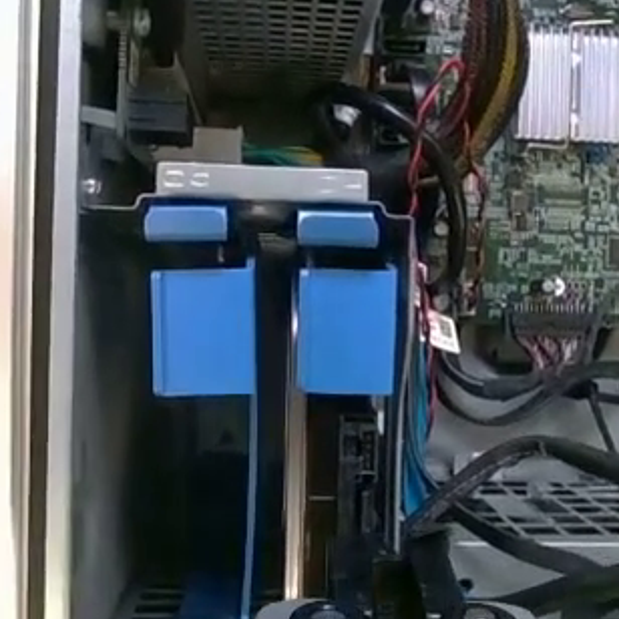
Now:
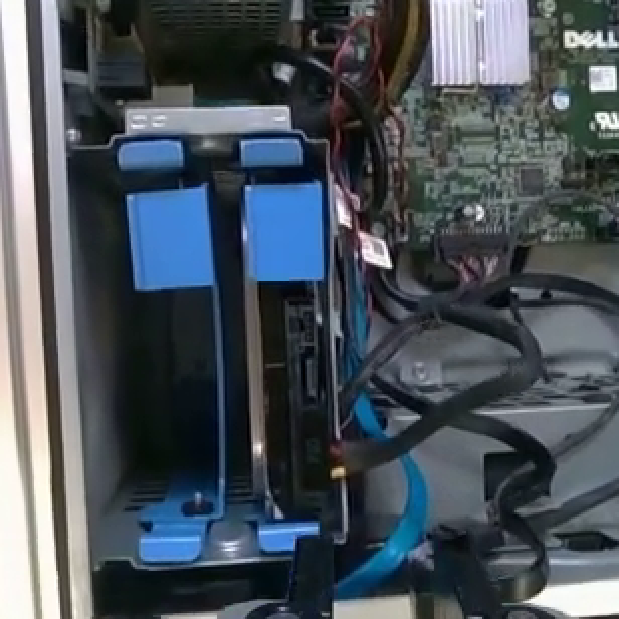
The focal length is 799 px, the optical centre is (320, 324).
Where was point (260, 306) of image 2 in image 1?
[307, 422]
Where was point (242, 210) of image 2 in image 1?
[294, 294]
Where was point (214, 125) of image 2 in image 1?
[268, 189]
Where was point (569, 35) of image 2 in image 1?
out of view
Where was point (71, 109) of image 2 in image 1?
[91, 153]
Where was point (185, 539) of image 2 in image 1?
out of view
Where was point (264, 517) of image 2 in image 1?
out of view
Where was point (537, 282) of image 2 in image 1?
out of view
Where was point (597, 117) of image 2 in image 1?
out of view
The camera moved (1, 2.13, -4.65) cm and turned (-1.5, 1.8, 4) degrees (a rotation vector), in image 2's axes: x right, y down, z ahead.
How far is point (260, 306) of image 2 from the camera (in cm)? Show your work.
Match in image 1: (307, 422)
Lens distortion: small
Without the rotation = (307, 422) rotated by (1.5, -1.8, -4) degrees = (288, 402)
Parallax in y = 402 - 306 = 96 px
Pixels from centre = 402 - 324 = 78 px
Depth = (focal length * move down - pixels from centre * move ahead) / parallax = (799 * 2.13 - 78 * (-4.65)) / 96 = (1701.87 - (-362.7)) / 96 = 2064.57 / 96 = 21.5 cm
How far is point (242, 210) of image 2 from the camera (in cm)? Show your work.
Match in image 1: (294, 294)
Lens distortion: small
Without the rotation = (294, 294) rotated by (1.5, -1.8, -4) degrees = (266, 276)
Parallax in y = 276 - 210 = 66 px
Pixels from centre = 276 - 324 = -48 px
Depth = (focal length * move down - pixels from centre * move ahead) / parallax = (799 * 2.13 - (-48) * (-4.65)) / 66 = (1701.87 - 223.2) / 66 = 1478.67 / 66 = 22.4 cm
